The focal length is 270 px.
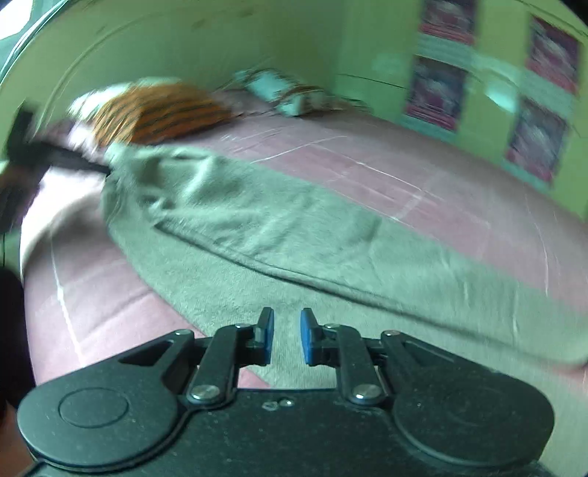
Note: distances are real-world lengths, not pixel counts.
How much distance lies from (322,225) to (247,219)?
0.346 ft

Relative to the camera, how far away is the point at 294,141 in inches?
29.12

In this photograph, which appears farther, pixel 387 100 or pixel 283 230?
pixel 387 100

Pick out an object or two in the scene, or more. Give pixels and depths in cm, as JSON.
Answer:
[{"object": "pink bed", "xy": [386, 172], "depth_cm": 64.7}]

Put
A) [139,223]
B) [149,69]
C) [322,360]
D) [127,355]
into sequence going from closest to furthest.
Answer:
[127,355], [322,360], [139,223], [149,69]

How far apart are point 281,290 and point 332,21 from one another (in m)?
1.892

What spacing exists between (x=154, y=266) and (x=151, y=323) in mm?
79

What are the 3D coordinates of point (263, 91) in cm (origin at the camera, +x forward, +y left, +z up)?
(97.9, 10.4, 64.6)

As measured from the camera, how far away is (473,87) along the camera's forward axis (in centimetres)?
117.1

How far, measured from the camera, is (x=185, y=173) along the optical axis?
410 mm

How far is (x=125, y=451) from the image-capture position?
0.034 metres

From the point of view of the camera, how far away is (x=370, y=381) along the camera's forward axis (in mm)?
61

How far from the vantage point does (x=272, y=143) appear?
2.305 feet

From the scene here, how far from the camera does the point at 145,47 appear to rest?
74.0cm

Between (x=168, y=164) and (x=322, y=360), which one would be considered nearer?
(x=322, y=360)

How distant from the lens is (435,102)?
1393 mm

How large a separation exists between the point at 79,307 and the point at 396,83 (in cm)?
199.5

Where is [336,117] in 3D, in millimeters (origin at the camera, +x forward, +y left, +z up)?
(1173, -226, 630)
